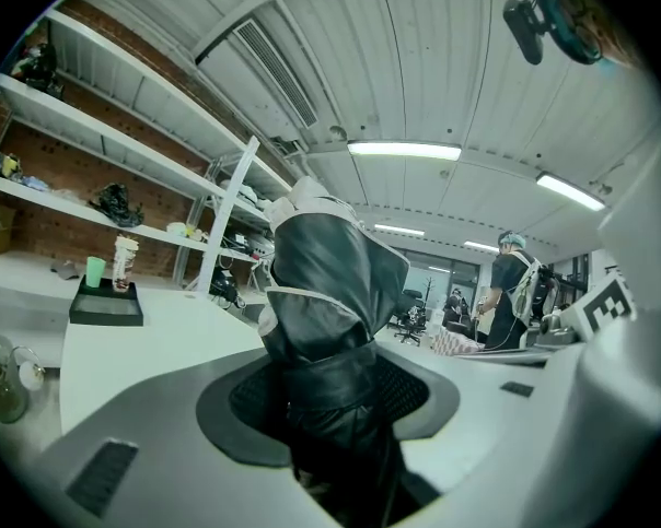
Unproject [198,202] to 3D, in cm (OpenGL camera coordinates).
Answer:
(-129.4, 60.7, -130.6)

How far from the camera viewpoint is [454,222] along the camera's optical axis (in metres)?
3.057

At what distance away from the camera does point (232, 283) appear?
137.5 centimetres

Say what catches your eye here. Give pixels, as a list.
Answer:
- umbrella (328, 303)

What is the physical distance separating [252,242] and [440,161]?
2622 millimetres

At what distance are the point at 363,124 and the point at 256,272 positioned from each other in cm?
233.5

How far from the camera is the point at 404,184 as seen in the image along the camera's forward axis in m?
2.588

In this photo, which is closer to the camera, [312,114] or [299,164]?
[312,114]

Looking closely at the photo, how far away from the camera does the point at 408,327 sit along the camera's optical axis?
3.438 m

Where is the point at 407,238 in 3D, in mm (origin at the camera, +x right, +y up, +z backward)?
(2418, 786, -4914)

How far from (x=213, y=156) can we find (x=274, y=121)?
0.788 m

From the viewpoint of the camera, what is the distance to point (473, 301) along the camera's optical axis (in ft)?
13.984

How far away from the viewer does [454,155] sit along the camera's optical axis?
4.095ft

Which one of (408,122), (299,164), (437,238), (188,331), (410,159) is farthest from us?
(437,238)

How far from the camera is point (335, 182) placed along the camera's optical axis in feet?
10.196

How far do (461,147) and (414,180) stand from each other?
4.218 feet

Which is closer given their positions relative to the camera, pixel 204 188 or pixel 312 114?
pixel 204 188

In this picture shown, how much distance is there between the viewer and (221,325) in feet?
1.777
